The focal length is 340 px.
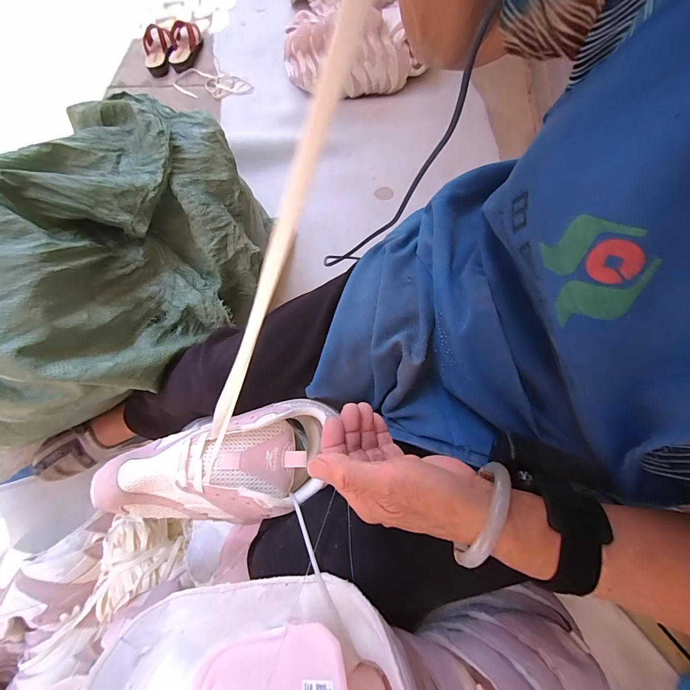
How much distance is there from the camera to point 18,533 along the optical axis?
659 mm

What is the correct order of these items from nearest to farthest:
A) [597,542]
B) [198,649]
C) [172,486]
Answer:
[597,542]
[198,649]
[172,486]

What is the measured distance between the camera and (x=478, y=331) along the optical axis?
28.7 cm

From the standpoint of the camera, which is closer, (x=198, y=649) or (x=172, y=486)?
(x=198, y=649)

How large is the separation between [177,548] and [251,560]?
310 mm

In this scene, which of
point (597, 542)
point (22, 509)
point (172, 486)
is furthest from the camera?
point (22, 509)

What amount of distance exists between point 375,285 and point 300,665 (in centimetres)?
32.7

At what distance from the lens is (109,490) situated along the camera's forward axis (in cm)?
32.3

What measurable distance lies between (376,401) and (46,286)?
0.402 meters

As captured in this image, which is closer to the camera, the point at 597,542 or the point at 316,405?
the point at 597,542

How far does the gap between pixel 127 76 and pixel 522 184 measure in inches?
59.94

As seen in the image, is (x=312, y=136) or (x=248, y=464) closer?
(x=248, y=464)

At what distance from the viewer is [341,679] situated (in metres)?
0.244

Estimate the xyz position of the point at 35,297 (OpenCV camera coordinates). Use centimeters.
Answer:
(-34.3, -5.4, 36.7)

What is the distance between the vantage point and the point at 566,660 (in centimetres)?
28.3

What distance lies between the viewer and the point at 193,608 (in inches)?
11.20

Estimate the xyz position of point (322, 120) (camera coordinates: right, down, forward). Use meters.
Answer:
(-0.068, -0.694, 1.009)

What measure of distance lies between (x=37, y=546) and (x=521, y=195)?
0.945 metres

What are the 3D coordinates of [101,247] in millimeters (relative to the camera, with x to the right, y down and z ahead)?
(-349, -141, 473)

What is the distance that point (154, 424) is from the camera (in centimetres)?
60.1

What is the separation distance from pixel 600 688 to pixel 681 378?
264 millimetres

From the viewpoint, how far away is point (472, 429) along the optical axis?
32.8cm

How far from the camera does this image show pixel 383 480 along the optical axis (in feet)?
0.702
